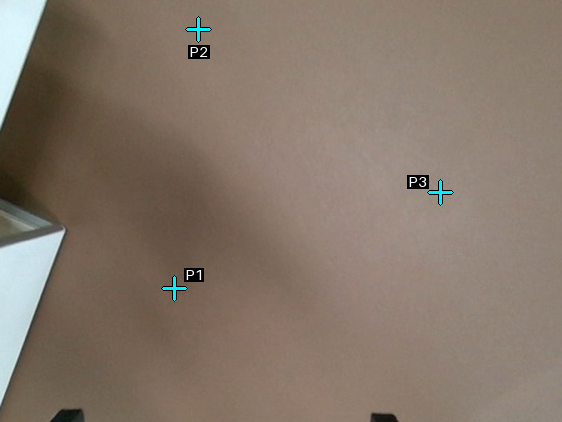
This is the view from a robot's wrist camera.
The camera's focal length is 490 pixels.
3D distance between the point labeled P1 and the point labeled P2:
24 cm
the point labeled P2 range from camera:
44 cm
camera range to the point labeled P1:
46 cm
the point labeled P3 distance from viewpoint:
45 cm
